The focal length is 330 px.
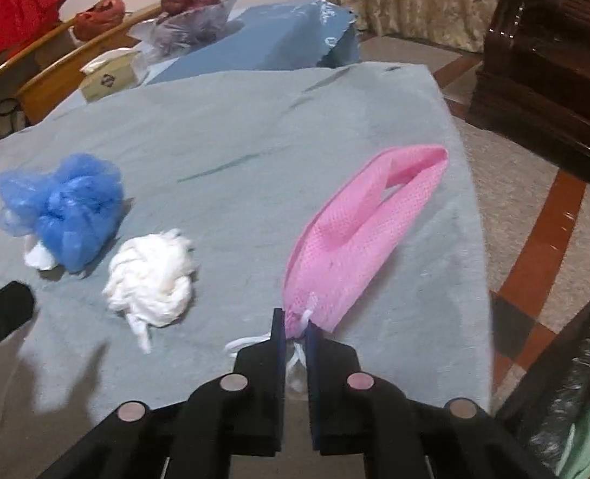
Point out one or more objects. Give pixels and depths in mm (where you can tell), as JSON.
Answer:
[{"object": "wad", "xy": [150, 280], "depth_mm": 173}, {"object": "pink mesh bag", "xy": [354, 232]}]

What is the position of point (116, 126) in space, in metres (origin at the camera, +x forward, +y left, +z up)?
(0.392, 0.246, 0.155)

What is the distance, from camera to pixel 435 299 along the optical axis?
0.469 ft

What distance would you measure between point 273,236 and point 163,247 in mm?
68

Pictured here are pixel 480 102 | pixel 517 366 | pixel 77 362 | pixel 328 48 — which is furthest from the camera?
pixel 480 102

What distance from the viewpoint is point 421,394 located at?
0.388 feet

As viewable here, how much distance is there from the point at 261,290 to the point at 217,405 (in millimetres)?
116

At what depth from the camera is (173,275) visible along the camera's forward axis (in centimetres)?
17.6

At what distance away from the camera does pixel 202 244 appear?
218mm

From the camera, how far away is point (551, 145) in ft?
3.023

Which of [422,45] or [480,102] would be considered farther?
[422,45]

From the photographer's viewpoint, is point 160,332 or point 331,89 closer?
point 160,332

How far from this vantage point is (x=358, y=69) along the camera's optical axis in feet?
1.095

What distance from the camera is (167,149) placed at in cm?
31.3

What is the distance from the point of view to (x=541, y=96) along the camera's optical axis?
760 millimetres

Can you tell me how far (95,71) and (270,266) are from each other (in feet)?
1.808

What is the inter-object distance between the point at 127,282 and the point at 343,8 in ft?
2.953

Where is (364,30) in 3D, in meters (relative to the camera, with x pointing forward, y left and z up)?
(1.942, -0.483, 1.451)
